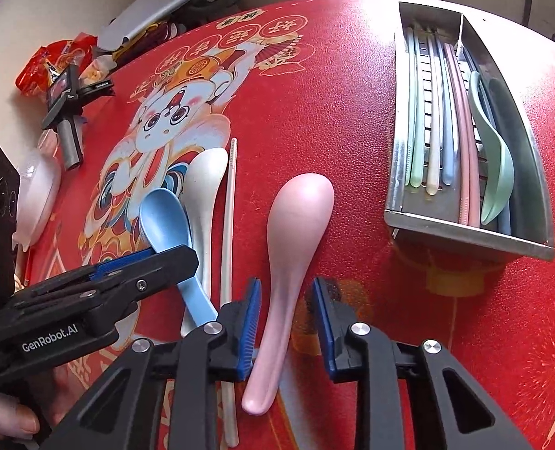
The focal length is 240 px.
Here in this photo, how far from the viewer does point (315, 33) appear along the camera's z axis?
0.23 meters

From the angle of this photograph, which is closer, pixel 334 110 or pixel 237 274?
pixel 237 274

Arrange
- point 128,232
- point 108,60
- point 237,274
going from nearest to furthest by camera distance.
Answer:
point 237,274 < point 128,232 < point 108,60

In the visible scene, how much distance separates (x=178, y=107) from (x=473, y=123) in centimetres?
30.5

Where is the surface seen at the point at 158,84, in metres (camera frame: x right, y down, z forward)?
(-0.193, -0.224, 0.307)

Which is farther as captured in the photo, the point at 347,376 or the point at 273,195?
the point at 273,195

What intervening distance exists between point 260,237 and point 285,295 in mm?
43

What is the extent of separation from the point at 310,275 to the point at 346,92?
0.501 ft

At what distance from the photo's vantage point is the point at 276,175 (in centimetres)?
16.7

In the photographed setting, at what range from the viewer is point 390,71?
0.564 ft

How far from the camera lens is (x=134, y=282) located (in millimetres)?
96

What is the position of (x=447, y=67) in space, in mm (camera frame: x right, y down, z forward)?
(166, -155, 154)

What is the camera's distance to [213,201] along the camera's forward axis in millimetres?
168

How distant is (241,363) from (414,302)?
9.5 centimetres

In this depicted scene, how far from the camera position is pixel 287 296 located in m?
0.13

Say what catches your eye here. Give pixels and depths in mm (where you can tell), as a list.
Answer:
- pale pink plastic spoon (291, 251): 128 mm
- divided steel tray (460, 231): 79 mm
- green spoon (495, 164)

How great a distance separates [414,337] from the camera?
0.341 ft

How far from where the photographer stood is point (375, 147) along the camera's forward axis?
151 millimetres
